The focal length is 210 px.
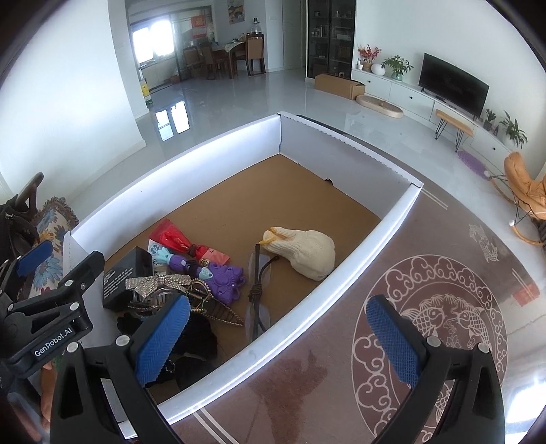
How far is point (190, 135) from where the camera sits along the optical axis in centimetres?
178.7

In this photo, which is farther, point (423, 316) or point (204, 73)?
point (204, 73)

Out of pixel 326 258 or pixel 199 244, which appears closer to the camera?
pixel 326 258

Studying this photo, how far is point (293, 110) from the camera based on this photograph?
2.001 m

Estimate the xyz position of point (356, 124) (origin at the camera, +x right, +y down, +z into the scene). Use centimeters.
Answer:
(78.5, -107.4, 175.5)

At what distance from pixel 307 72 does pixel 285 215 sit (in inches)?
138.76

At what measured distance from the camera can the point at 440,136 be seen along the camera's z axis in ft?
5.698

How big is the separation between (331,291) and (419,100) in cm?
280.6

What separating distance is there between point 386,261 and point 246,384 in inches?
10.13

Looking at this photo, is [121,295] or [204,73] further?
[204,73]

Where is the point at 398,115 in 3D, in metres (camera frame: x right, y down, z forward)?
(1.433, -1.391, 1.876)

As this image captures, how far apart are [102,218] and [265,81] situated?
11.799 feet

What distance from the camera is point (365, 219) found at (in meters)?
0.329

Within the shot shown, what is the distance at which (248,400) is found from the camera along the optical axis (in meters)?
0.185

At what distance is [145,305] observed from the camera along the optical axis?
208 millimetres

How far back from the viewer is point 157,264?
10.40 inches

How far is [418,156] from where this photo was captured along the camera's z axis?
1448mm
